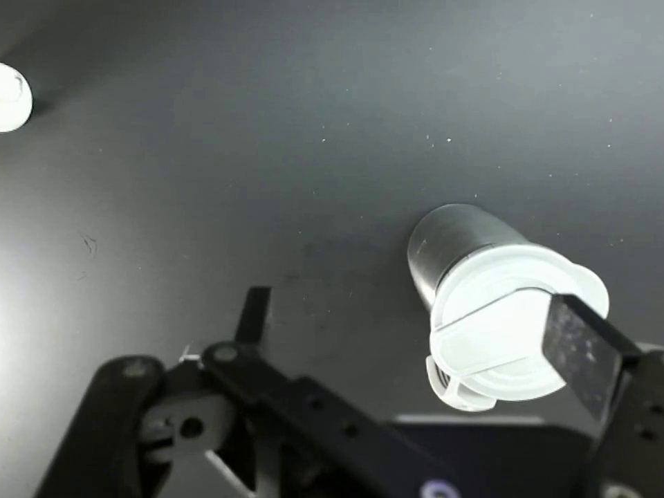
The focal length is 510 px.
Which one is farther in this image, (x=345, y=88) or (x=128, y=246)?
(x=128, y=246)

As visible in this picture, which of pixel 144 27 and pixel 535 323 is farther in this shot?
pixel 144 27

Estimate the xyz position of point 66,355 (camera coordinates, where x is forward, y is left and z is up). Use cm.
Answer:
(58.2, 31.0, -12.4)

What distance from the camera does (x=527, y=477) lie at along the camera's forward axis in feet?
0.274

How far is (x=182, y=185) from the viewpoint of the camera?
0.532 metres

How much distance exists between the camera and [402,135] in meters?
0.500

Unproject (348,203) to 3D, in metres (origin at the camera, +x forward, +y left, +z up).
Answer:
(0.516, -0.017, 0.047)

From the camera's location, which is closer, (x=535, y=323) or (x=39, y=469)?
(x=535, y=323)

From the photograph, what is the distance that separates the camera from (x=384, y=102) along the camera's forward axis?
19.55 inches

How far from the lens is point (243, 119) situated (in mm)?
514

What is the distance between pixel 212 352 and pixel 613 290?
49.3 centimetres

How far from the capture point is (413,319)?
0.529m

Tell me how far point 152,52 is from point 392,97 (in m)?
0.248

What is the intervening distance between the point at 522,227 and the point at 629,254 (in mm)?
103

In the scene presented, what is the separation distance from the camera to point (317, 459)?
8.2 cm

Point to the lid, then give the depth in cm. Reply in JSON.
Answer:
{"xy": [494, 325], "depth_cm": 27.3}

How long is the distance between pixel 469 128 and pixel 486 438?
438 millimetres

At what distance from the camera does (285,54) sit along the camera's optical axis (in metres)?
0.500
